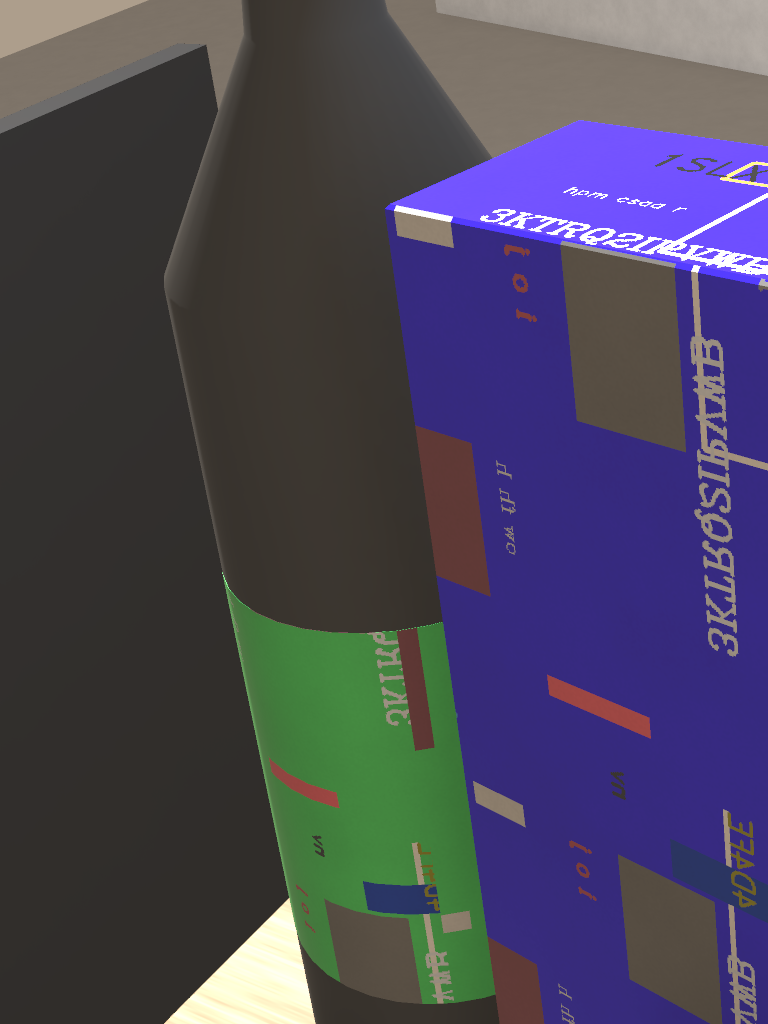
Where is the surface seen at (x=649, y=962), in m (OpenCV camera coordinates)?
(0.056, 0.095, 0.378)

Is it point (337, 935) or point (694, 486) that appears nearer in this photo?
point (694, 486)

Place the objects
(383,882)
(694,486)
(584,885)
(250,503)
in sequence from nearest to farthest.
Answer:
1. (694,486)
2. (584,885)
3. (250,503)
4. (383,882)

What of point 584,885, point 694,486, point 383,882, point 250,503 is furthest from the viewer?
point 383,882

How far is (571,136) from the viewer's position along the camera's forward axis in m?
0.359

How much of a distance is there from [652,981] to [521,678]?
0.237 ft

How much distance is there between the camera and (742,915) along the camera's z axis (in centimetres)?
34.9

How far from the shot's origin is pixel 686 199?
0.317 meters

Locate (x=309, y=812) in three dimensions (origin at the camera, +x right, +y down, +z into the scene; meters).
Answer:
(-0.019, 0.076, 0.453)

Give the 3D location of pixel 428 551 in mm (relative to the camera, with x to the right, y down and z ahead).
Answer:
(10, 9, 406)

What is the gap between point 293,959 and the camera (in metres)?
0.550

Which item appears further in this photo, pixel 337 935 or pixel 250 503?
pixel 337 935

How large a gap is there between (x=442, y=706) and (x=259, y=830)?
0.701 metres

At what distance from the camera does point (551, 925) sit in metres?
0.399

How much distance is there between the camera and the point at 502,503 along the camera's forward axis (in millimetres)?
349

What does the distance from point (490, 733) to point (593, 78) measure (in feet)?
15.074

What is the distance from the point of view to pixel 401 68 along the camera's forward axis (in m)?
0.386

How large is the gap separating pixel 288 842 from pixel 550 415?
0.607 ft

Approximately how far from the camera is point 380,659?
41.9 cm

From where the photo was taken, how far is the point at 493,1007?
0.471 metres

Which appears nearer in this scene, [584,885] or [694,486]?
[694,486]

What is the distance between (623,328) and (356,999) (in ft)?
0.794

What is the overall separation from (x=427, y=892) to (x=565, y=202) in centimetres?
19.9
